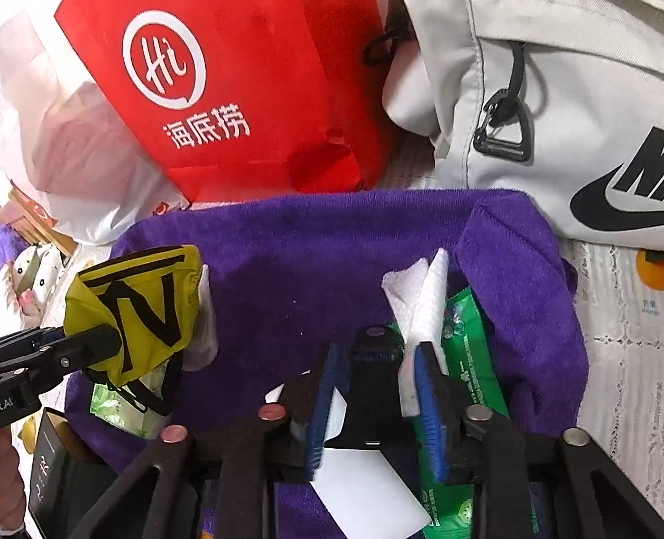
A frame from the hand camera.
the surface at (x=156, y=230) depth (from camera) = 27.6 cm.
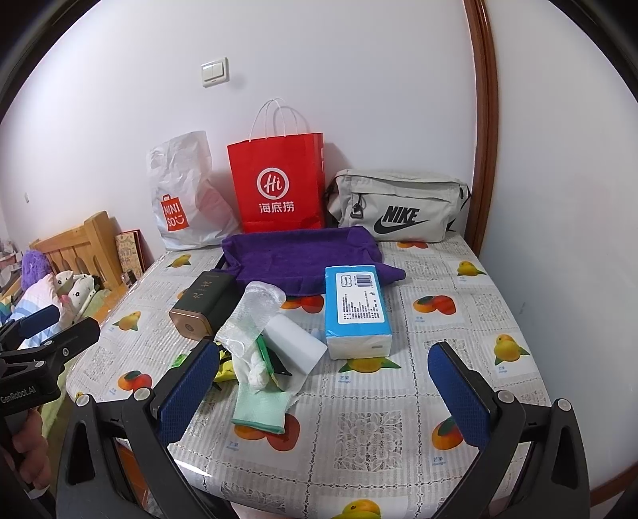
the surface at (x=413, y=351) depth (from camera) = 34.4 cm.
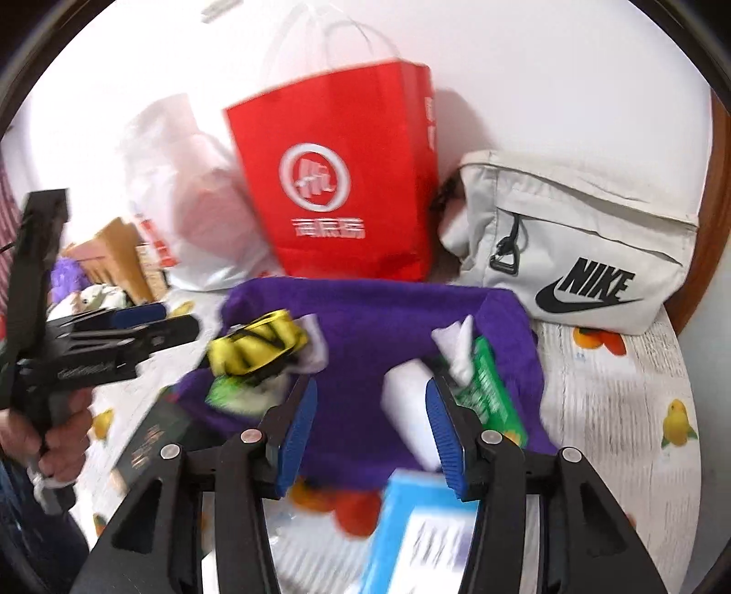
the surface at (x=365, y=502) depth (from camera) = 19.4 cm.
